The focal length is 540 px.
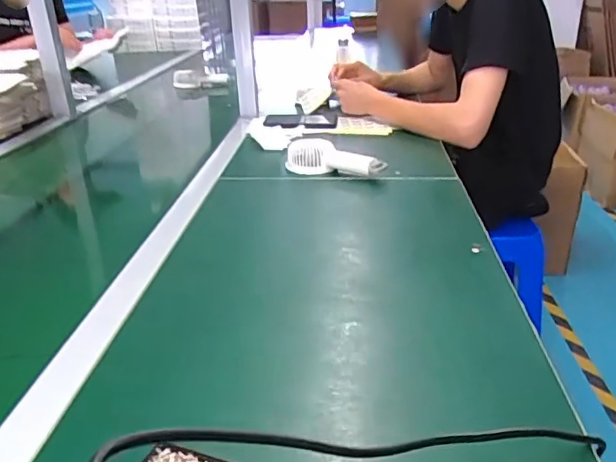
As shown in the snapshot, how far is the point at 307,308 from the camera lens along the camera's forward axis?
54.2 centimetres

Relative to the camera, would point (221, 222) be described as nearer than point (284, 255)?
No

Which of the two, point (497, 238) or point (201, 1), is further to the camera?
point (201, 1)

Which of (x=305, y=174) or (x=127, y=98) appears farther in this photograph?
(x=127, y=98)

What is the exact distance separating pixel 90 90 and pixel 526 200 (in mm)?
1118

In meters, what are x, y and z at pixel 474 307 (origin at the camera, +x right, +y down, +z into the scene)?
(0.171, 0.079, 0.544)

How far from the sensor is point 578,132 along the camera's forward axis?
243.9 centimetres

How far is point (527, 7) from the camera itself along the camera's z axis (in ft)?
3.389

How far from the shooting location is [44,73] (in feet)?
3.760

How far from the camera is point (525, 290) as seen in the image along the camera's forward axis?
4.330 feet

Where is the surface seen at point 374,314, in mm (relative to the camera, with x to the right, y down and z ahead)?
(66, 83, 532)

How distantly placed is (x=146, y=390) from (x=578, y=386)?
51.75 inches

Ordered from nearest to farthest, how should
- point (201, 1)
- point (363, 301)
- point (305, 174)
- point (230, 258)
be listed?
point (363, 301) → point (230, 258) → point (305, 174) → point (201, 1)

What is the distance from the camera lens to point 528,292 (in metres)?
1.320

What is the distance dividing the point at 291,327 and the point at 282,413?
111 mm

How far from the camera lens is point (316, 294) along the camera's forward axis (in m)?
0.562

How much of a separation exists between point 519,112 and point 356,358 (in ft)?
2.866

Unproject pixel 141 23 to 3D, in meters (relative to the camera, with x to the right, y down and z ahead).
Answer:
(-0.568, -0.710, 1.879)

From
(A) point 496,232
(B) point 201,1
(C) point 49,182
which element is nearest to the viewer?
(C) point 49,182

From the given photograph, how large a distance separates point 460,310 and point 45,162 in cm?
95.1

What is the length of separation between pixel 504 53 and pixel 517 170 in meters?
0.325

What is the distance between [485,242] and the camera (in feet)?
2.151

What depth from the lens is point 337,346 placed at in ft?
1.592
